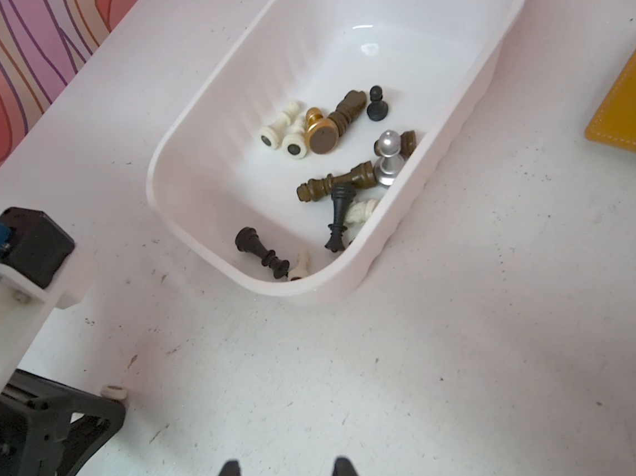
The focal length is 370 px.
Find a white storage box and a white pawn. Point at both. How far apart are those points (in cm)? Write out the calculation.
White storage box: at (394, 12), depth: about 30.3 cm
White pawn: at (271, 133), depth: about 30.8 cm
Offset in the image plane: about 13.4 cm
Depth offset = 30.8 - 30.3 = 0.5 cm
Straight-line distance = sqrt(offset in the image plane^2 + depth offset^2) = sqrt(13.4^2 + 0.5^2) = 13.4 cm
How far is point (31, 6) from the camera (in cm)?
45.4
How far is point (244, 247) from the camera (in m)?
0.278
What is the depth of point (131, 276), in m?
0.316
